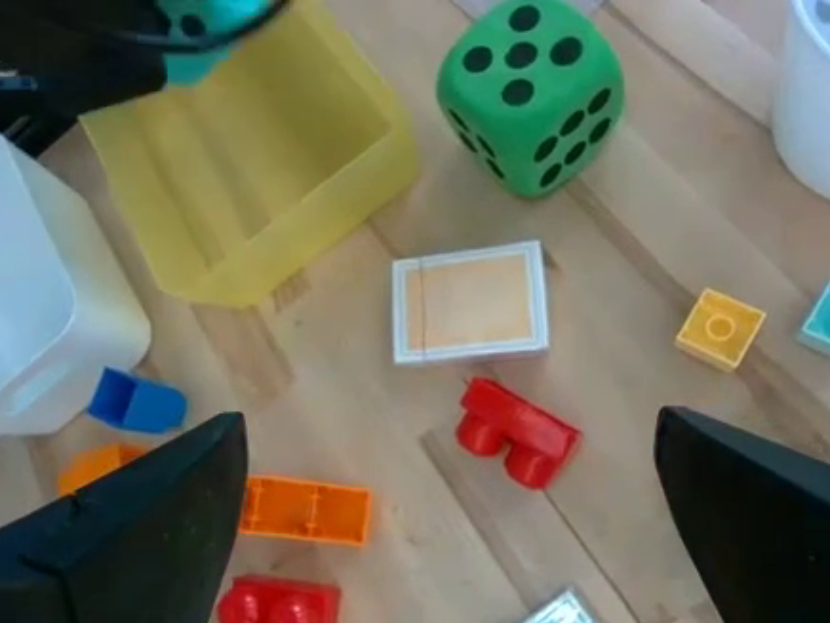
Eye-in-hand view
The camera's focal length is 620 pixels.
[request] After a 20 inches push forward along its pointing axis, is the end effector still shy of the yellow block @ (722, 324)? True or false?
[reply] False.
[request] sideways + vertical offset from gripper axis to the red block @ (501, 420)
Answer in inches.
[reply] Right: 1.5 inches; down: 4.0 inches.
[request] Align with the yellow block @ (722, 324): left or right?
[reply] Right.
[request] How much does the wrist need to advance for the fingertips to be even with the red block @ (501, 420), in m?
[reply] 0.199 metres.
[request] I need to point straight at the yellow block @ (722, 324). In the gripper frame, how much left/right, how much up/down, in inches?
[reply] Right: 5.9 inches; down: 1.9 inches.
